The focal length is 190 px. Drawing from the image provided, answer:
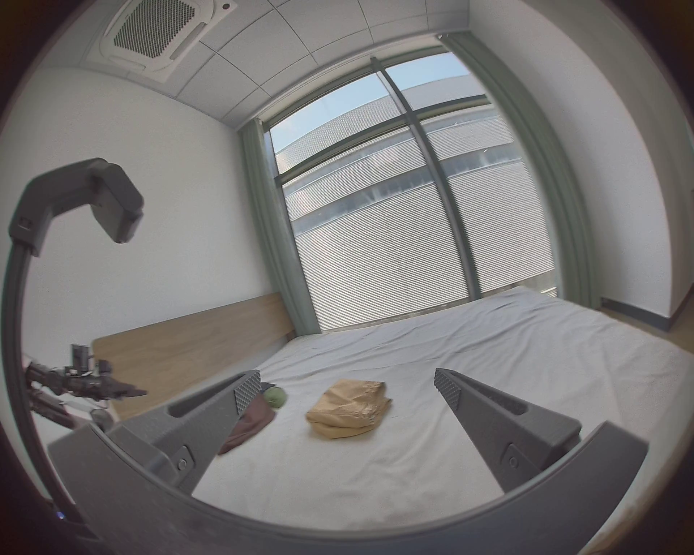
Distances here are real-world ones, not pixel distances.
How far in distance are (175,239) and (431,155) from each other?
196.4cm

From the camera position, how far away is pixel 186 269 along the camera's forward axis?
3.326 feet

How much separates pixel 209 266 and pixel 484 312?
1.871 metres

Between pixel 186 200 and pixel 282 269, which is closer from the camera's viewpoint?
pixel 186 200

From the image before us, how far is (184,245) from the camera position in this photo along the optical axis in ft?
3.381

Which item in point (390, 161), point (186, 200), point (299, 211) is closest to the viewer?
point (186, 200)

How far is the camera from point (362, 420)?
442 mm

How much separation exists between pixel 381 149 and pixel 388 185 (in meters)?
0.368

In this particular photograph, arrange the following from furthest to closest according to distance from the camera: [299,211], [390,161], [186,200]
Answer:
1. [299,211]
2. [390,161]
3. [186,200]

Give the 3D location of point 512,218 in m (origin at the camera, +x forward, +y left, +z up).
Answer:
(1.092, -1.262, 0.450)

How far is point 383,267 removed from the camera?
1.559 meters

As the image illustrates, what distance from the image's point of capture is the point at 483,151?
1.114m

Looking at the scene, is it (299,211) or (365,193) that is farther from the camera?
(299,211)

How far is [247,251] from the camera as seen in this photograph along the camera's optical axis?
1580 mm

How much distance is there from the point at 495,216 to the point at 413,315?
103.1 cm

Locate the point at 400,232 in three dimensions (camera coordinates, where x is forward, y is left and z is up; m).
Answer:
(1.498, -0.450, 0.378)

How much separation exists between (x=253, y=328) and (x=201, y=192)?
1197 mm

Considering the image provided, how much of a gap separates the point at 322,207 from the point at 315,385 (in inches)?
58.50

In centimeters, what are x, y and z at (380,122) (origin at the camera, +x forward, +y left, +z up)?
(143.0, -31.8, 145.0)

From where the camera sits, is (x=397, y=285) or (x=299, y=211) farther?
(x=299, y=211)

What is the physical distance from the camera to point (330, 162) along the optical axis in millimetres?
1640

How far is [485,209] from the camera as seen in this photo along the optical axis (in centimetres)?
116.7

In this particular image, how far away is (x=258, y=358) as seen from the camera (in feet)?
4.229
